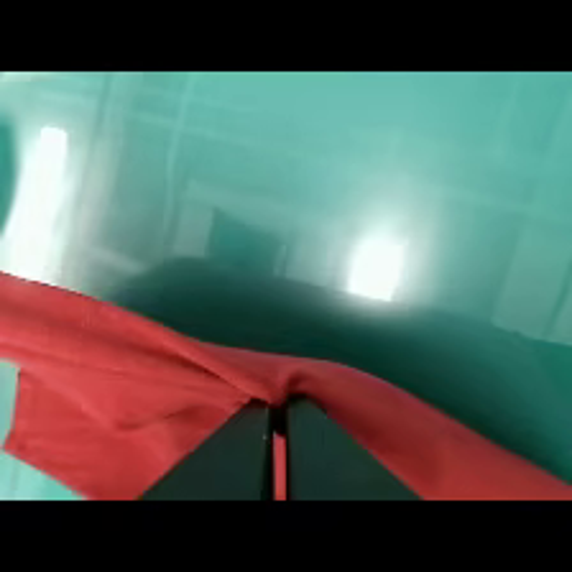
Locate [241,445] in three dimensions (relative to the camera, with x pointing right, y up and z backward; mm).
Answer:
(-2, -28, -126)

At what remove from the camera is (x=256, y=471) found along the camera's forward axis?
0.389 ft

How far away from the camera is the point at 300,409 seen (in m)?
0.15

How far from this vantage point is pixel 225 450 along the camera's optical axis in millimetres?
123

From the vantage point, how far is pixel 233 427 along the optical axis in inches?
5.36

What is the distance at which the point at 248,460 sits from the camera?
0.12m

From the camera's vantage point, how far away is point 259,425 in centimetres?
13.8

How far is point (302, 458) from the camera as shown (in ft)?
0.40

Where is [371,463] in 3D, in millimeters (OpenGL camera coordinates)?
(24, -29, -116)

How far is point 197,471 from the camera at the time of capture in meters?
0.11

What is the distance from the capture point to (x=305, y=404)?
15.1 cm

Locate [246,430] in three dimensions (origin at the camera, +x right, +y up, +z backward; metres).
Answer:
(0.000, -0.026, -0.134)
